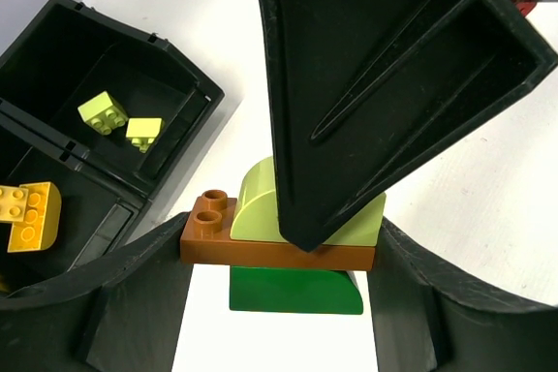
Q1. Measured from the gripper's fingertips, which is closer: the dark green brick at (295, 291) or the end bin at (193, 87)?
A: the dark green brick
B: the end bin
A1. A: the dark green brick

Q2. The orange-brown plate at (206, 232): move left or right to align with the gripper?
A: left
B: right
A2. B: right

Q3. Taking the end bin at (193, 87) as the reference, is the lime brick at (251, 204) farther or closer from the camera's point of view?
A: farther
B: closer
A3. B: closer

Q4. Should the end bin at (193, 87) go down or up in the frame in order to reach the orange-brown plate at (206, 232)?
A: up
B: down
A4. B: down

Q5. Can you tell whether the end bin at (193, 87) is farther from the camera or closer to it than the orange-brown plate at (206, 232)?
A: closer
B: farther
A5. B: farther

